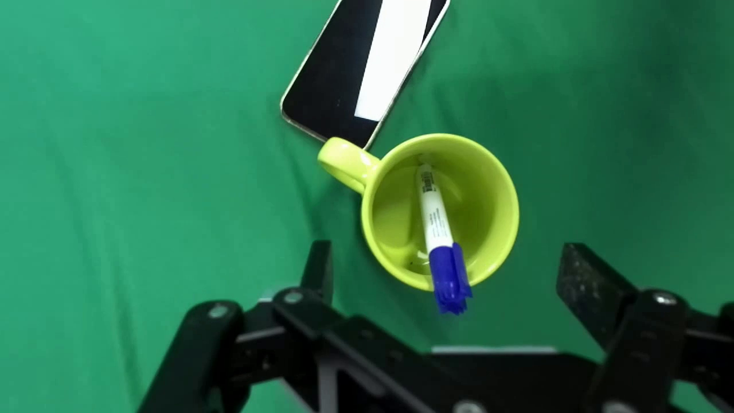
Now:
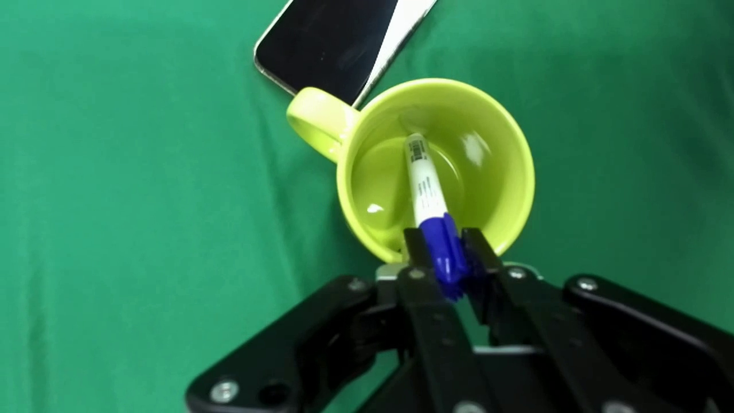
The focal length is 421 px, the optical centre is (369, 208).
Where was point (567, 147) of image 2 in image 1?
[554, 155]
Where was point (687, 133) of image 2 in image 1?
[658, 131]
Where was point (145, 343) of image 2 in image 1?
hidden
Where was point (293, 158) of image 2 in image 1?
[322, 190]
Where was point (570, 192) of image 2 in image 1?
[559, 193]
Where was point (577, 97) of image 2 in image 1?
[558, 110]
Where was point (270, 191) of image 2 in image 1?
[306, 220]
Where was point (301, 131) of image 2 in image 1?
[330, 173]
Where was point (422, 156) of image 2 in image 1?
[432, 188]
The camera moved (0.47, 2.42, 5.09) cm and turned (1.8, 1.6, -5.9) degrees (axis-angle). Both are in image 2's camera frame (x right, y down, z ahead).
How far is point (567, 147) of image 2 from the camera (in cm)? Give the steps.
Same point in image 1: (554, 155)
Lens distortion: small
Without the rotation = (554, 155) rotated by (-1.8, -1.6, 5.9) degrees = (543, 187)
Shift in y = 187 − 147 = 40 px
Pixels from centre = 187 − 208 = -21 px
Depth = (focal length × move down − pixels from centre × move ahead) ÷ shift = (421 × 2.42 − (-21) × 5.09) ÷ 40 = (1018.82 − (-106.89)) ÷ 40 = 1125.71 ÷ 40 = 28.1 cm
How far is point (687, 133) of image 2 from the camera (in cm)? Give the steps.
Same point in image 1: (658, 131)
Lens distortion: small
Without the rotation = (658, 131) rotated by (-1.8, -1.6, 5.9) degrees = (645, 175)
Shift in x = 645 − 687 = -42 px
Pixels from centre = 645 − 369 = 276 px
Depth = (focal length × move right − pixels from centre × move ahead) ÷ shift = (421 × 0.47 − 276 × 5.09) ÷ (-42) = (197.87 − 1404.84) ÷ (-42) = -1206.97 ÷ (-42) = 28.7 cm
